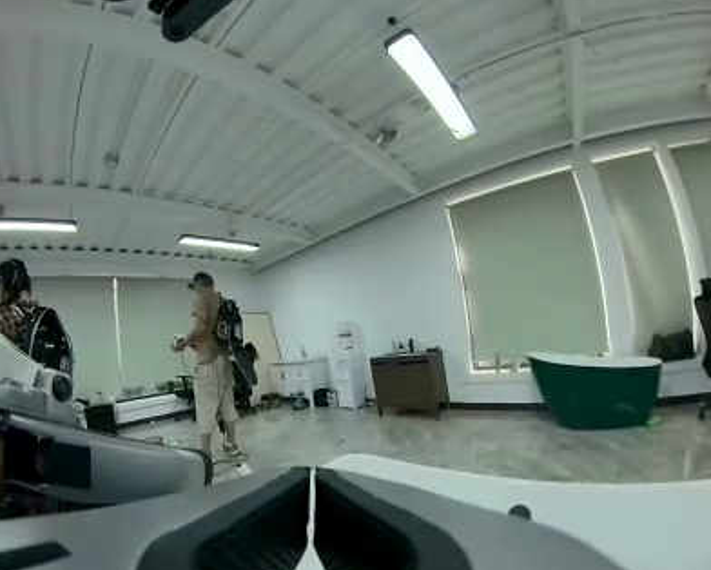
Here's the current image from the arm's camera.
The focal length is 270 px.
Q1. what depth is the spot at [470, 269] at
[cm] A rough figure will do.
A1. 329cm

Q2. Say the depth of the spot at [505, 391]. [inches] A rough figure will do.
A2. 113in

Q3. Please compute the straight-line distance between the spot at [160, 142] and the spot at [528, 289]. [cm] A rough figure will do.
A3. 394cm

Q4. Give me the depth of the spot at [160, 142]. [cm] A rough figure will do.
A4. 189cm

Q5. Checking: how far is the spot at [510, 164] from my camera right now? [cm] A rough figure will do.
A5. 307cm

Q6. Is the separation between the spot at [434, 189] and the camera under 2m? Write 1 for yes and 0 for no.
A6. 0

